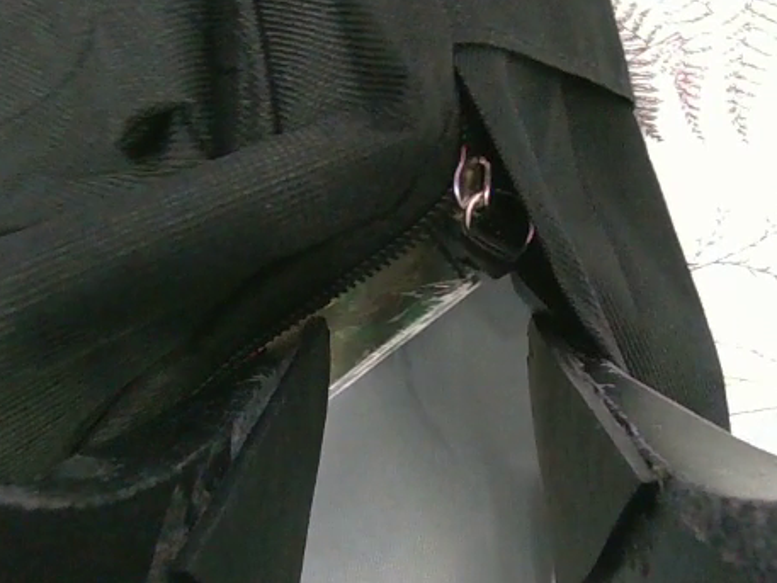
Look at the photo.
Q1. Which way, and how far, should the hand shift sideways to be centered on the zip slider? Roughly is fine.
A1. It's 1 centimeter to the right.

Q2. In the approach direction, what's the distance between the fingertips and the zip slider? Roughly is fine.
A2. Estimated 1 centimeter.

